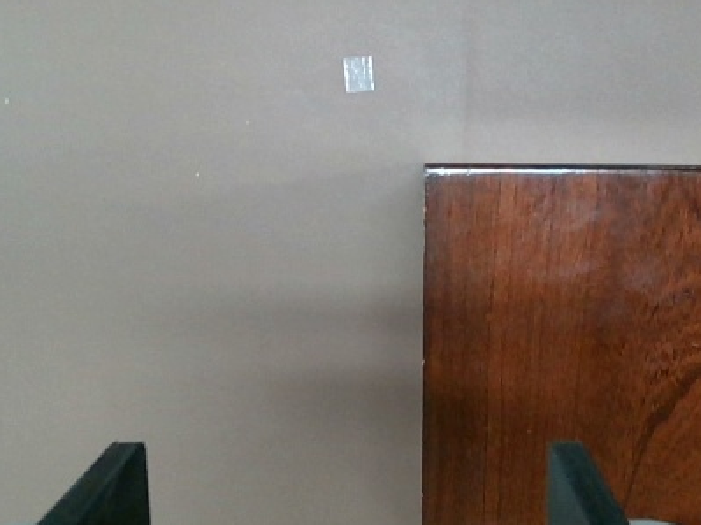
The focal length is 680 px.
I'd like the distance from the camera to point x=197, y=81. 23.1in
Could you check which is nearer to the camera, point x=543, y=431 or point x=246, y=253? point x=543, y=431
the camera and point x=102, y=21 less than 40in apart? yep
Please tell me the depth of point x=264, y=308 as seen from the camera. 24.1in
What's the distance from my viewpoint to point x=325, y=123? 22.9in
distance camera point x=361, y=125 22.8in
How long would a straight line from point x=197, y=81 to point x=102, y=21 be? 3.8in
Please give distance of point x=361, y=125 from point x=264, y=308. 7.1in
